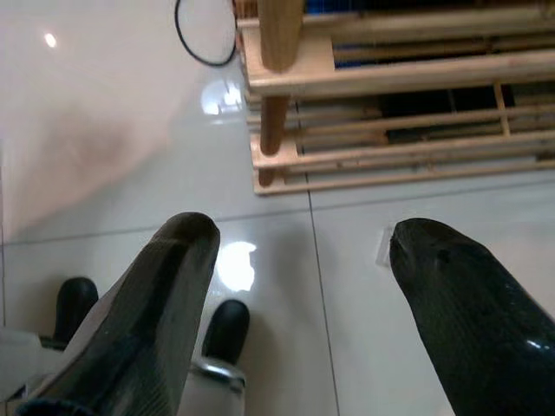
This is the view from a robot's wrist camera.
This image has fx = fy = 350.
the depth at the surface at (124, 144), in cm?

67.7 centimeters

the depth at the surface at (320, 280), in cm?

65.6 centimeters

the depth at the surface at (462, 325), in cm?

6.8 centimeters

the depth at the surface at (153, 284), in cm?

6.4 centimeters

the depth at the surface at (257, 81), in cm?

22.3 centimeters

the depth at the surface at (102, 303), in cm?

6.2 centimeters

